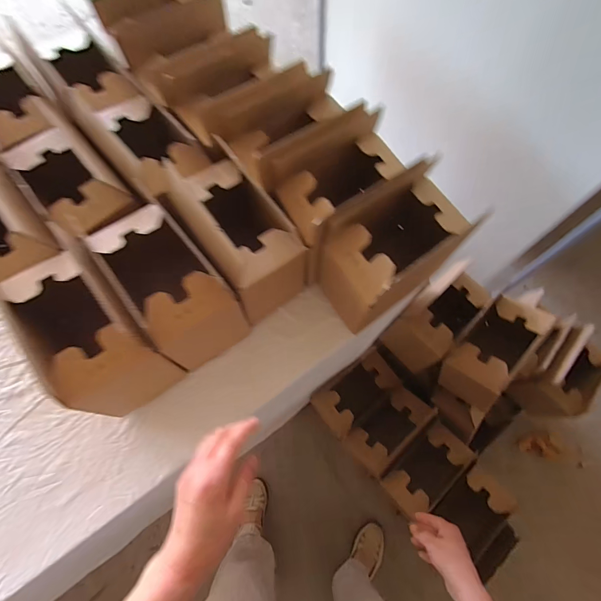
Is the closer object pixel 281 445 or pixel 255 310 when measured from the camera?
pixel 255 310

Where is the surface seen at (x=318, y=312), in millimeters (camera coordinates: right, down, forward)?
(37, 26, 688)

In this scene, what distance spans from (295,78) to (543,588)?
1611mm

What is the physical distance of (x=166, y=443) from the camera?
1.938ft

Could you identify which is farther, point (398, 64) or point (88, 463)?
point (398, 64)

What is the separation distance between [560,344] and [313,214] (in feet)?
2.717

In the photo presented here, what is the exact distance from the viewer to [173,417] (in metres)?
0.603

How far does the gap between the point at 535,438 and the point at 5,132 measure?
166.7 cm

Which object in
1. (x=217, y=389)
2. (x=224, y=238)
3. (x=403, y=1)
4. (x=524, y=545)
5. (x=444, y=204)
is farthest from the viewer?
(x=524, y=545)

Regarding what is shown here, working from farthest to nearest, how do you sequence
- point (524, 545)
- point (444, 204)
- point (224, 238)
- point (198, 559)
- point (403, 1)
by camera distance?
1. point (524, 545)
2. point (403, 1)
3. point (444, 204)
4. point (224, 238)
5. point (198, 559)

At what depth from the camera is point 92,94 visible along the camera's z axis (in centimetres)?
66.1

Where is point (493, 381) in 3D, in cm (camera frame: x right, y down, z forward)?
(41.7, 17.6, 70.8)

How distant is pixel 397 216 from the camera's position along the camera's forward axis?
73.6 centimetres

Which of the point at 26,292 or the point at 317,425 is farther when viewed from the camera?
the point at 317,425

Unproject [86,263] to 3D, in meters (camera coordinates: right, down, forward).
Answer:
(-0.289, -0.049, 0.469)

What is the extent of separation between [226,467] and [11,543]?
1.550ft

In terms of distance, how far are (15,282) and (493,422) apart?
126.1 cm

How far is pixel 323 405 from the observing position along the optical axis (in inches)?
35.49

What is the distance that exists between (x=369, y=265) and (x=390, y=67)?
772 mm

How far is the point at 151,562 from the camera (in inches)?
12.84

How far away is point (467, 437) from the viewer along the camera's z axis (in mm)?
906

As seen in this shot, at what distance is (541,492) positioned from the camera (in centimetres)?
112.4

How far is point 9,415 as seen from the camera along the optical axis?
61.9 cm
